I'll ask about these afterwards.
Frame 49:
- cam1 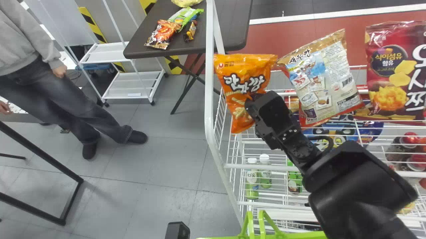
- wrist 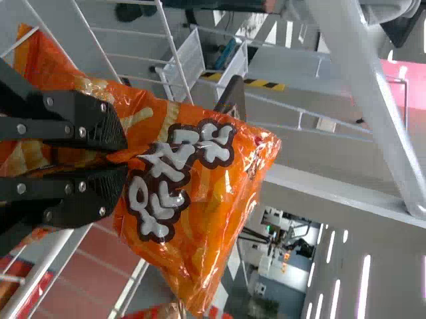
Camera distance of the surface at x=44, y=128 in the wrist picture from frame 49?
0.111 m

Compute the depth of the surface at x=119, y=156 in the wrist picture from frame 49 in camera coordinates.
0.155 m

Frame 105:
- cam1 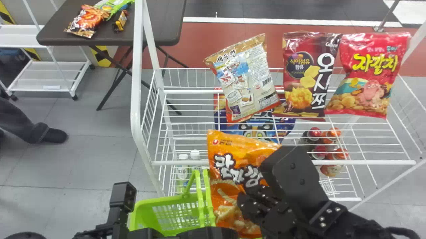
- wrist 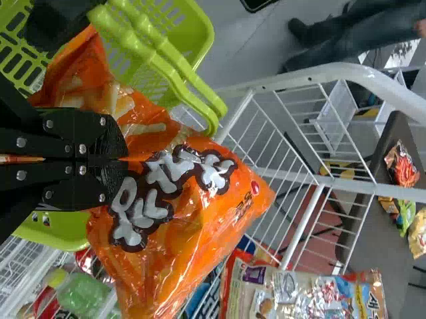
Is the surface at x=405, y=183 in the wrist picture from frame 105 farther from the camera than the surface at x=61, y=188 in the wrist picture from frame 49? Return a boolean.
True

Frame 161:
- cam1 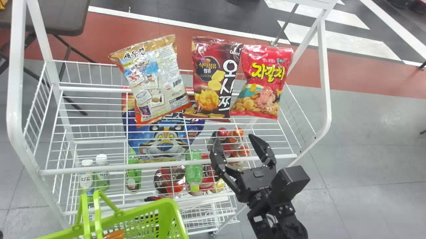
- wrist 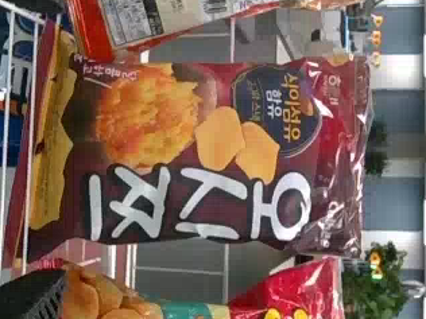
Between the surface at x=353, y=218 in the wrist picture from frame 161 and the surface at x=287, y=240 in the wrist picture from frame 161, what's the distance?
0.059 m

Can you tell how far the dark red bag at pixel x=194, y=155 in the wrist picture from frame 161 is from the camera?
0.338 m

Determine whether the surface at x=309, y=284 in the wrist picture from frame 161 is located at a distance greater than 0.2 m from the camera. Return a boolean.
True

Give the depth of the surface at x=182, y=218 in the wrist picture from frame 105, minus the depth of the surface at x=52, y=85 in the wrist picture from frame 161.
-0.212 m

